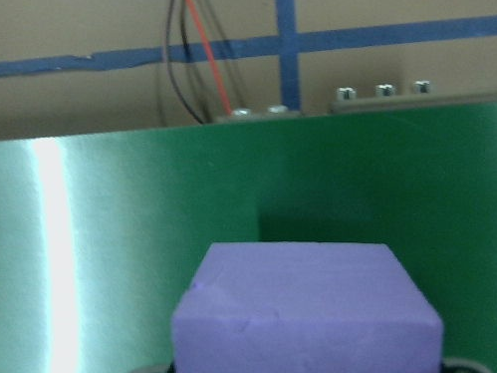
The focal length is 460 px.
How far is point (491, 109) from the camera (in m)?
0.17
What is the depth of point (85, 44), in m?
0.25
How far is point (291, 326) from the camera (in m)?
0.12
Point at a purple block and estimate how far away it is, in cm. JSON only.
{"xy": [280, 324], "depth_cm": 11.8}
